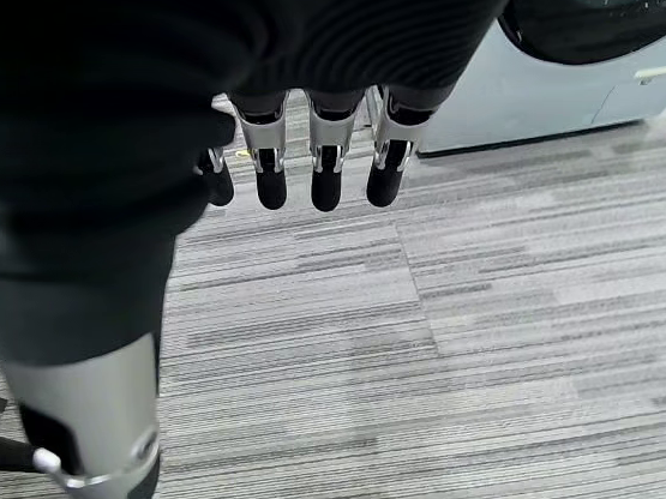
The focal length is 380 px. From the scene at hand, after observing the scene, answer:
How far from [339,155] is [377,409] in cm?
50.1

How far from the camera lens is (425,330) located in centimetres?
64.7

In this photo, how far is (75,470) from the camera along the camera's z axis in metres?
0.06

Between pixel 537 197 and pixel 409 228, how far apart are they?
265 millimetres

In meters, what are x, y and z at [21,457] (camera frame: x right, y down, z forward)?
(-0.367, 0.245, 0.392)

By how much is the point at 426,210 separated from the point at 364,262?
7.20 inches

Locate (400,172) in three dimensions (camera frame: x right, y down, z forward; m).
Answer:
(0.027, -0.031, 0.160)

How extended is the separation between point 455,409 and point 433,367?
0.07m

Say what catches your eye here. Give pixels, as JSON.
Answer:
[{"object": "white appliance", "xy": [577, 59]}]

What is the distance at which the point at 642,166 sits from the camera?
0.86 meters

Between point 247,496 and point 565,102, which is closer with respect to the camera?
point 247,496

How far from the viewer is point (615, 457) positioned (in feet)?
1.72

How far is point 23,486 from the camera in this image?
0.50 meters

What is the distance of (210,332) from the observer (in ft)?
2.15

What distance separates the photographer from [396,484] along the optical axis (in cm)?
50.8

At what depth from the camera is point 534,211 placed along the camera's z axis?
79.7 cm

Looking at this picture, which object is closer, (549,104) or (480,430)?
(480,430)

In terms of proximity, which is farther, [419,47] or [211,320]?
[211,320]
